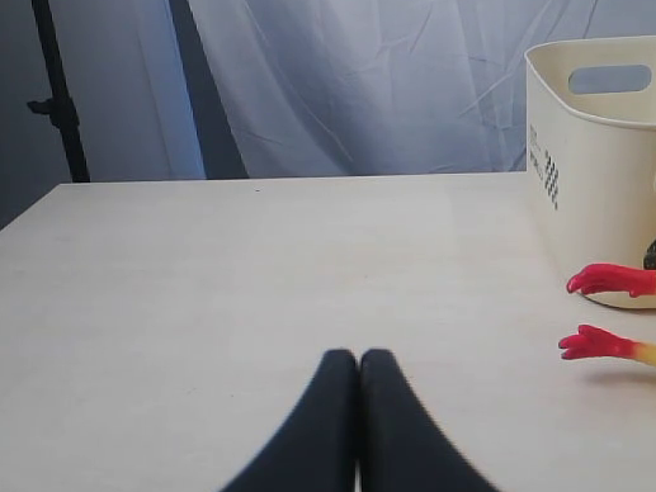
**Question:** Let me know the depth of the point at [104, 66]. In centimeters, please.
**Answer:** 107.4cm.

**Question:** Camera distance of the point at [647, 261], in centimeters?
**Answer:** 42.6cm.

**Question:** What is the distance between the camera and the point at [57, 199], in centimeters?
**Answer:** 71.9cm.

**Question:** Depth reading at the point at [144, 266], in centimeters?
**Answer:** 56.7cm.

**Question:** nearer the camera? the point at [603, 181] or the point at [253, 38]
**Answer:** The point at [603, 181].

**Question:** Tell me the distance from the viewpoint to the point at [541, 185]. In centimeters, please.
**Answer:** 50.4cm.

